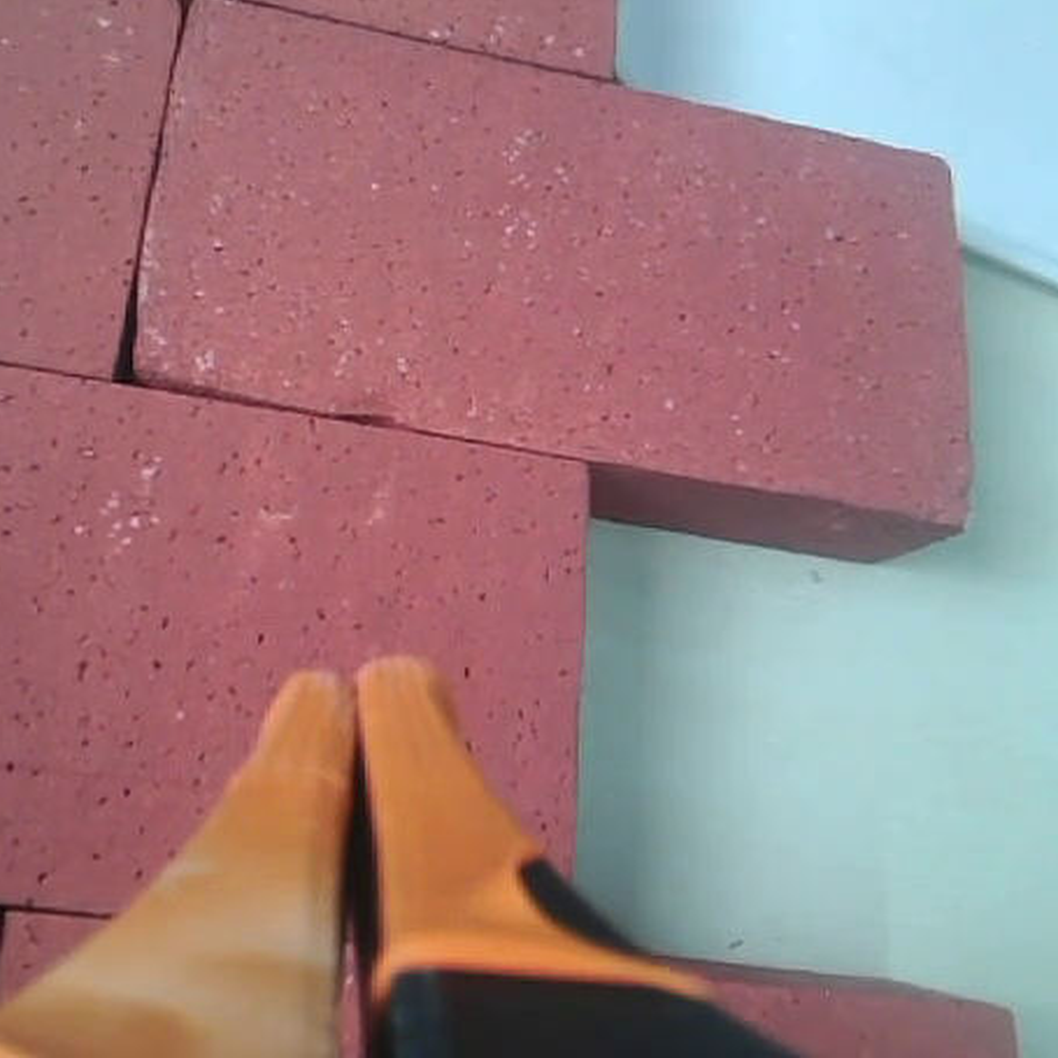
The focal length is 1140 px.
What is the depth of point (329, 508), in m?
0.29
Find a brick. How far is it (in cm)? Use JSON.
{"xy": [96, 617], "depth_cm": 26.8}
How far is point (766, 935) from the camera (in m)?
0.33
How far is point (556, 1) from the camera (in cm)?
34.3
